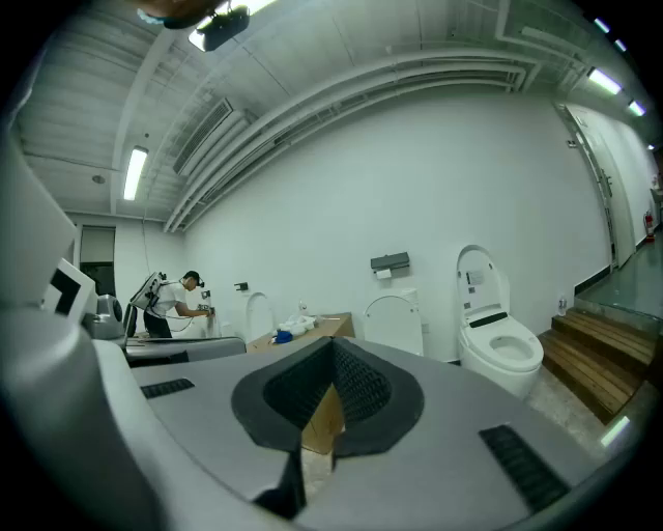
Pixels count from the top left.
How far away from the viewer does the point at [212, 327] sit? (Unit: metres) Leave out the unit.
=> 1.73
distance from the point at [297, 195] to the point at [461, 361]? (Unit: metres) Leave out the unit.
=> 2.02
The point at [467, 260] and the lid seen at [393, 320]: distance? (Unit: metres) Leave out the unit.
=> 0.70
What's the z-distance of the point at [467, 260] from the camera? (Unit: metres) Leave out the unit.
=> 0.93
From the viewpoint of this shot, is the point at [332, 300] under 0.9m away?
=> no
